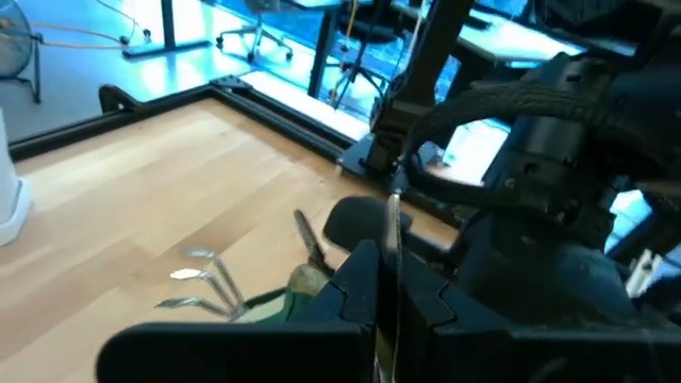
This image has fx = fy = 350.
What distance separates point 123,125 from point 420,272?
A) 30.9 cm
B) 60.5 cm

B) 60.5 cm

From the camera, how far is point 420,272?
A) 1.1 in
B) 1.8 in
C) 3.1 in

C) 3.1 in

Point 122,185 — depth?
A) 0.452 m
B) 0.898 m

A) 0.452 m

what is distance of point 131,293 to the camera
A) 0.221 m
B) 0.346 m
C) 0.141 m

B) 0.346 m

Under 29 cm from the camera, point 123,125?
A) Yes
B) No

B) No

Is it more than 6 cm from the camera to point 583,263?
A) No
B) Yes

B) Yes

